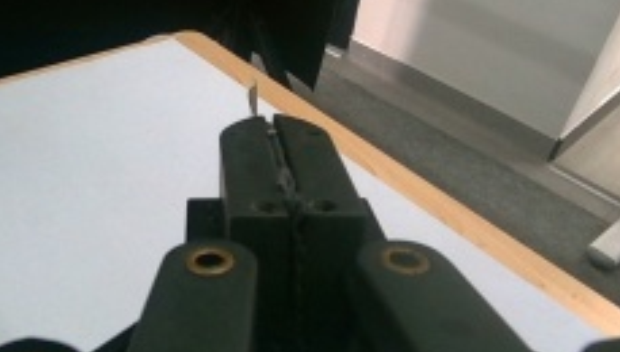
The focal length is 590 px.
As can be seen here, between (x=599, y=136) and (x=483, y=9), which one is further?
(x=599, y=136)

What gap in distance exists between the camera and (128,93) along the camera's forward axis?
0.604 metres

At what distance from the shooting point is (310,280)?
8.4 centimetres

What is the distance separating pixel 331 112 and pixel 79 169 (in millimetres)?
1390

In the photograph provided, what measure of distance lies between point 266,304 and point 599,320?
485 mm

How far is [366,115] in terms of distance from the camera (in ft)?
6.141

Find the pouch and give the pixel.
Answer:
[253,98]

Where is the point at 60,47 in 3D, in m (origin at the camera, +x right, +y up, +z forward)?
(-0.629, 0.323, 1.394)

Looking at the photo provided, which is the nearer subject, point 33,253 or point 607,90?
point 33,253

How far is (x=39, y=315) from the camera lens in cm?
38.3

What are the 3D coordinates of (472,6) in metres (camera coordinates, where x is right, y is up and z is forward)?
(0.465, 0.496, 1.771)

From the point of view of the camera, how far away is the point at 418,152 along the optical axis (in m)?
1.753

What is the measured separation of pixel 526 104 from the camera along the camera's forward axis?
178.9 cm

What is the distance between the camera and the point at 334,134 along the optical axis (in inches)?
24.90

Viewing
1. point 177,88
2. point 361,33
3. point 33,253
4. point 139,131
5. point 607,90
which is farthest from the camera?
point 361,33

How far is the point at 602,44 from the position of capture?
1588mm

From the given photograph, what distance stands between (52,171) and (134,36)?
113.4 cm
